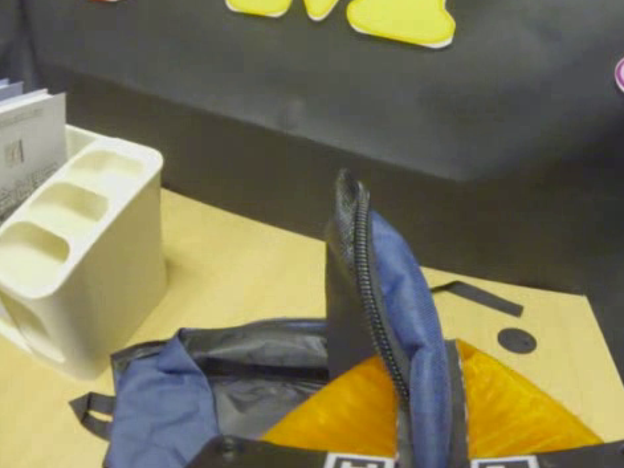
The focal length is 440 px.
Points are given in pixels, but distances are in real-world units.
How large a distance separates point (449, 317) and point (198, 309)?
0.328 m

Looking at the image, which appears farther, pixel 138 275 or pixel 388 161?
pixel 388 161

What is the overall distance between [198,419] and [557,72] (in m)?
0.575

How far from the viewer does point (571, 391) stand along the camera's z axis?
426 mm

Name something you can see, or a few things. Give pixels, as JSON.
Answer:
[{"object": "bag", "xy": [380, 293]}]

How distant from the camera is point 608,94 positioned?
0.404 m

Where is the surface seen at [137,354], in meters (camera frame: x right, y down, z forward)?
(-0.184, 0.139, 0.401)

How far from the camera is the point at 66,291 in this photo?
31.8cm

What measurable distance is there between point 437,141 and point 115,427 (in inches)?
20.72

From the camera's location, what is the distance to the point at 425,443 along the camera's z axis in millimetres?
86

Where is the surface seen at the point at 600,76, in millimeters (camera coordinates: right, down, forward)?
(334, -211, 399)

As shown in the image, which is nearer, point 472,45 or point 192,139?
point 472,45

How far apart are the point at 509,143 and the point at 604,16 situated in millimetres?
226

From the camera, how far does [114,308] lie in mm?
409

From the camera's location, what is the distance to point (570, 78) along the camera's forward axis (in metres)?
0.421

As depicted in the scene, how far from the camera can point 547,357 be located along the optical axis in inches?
19.07

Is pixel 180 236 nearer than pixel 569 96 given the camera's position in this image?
No

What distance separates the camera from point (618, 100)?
40.1cm
